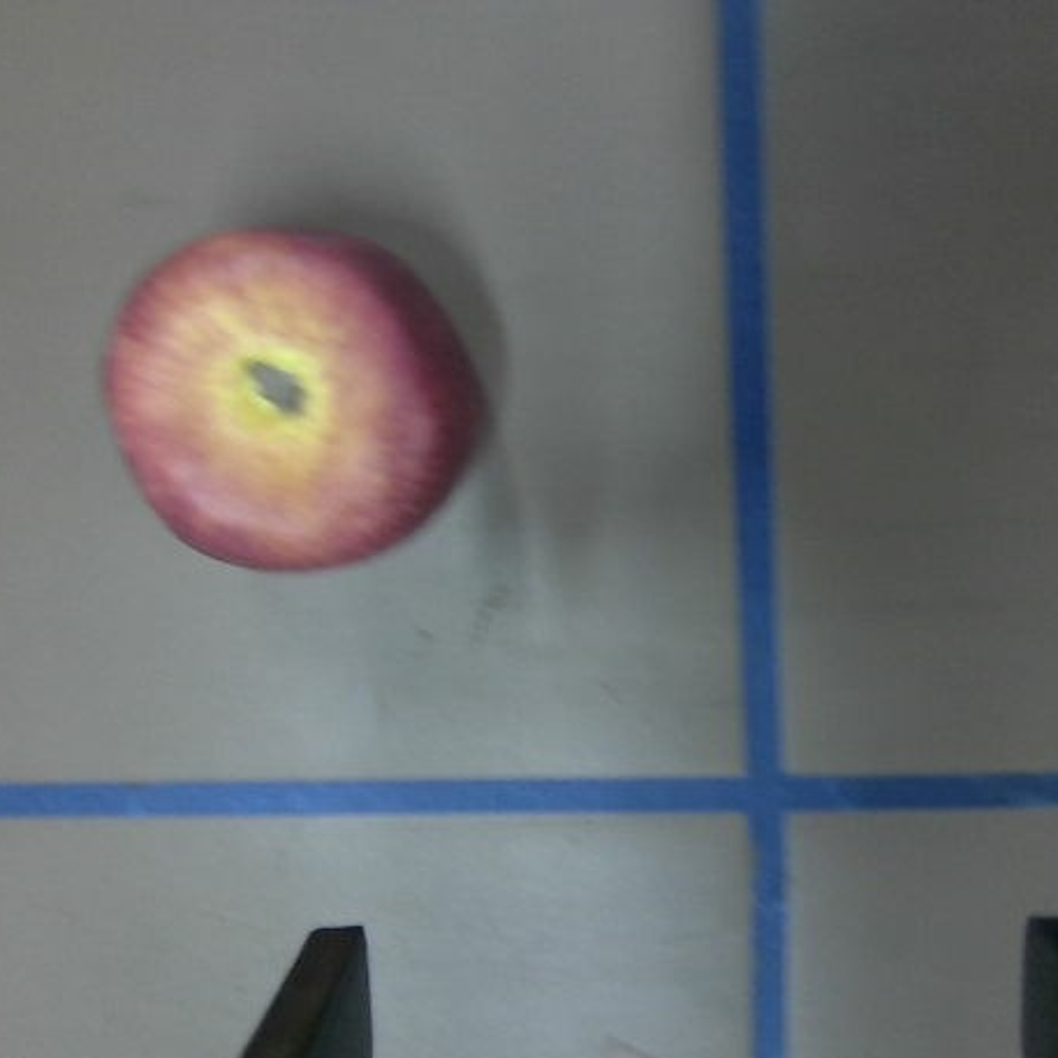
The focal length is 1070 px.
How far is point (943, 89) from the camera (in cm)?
24.8
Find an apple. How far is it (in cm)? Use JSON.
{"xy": [292, 394], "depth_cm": 20.6}
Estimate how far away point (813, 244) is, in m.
0.26
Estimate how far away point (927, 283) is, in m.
0.26
